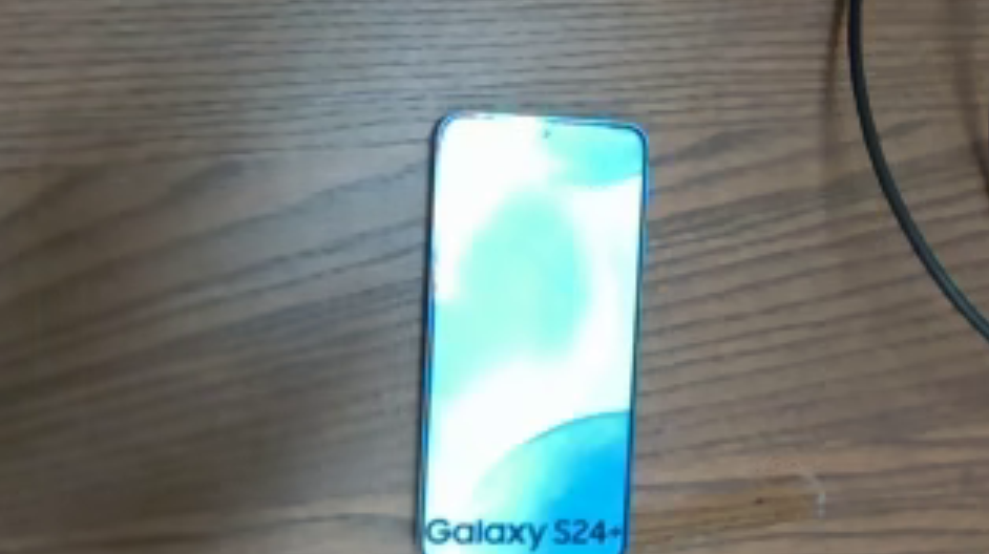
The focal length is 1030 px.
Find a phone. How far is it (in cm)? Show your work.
Location: (537, 190)
Endpoints: (427, 339), (635, 350)
Size in pixels = √((635 - 427)² + (350 - 339)²) = 208 px
Real size ≈ 7.4 cm
Distance = focal length · real size / size in pixels = 1030 · 7.4 / 208 = 36.6 cm
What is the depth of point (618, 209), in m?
0.357
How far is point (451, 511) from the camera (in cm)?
35.3
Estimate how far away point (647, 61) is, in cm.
36.7
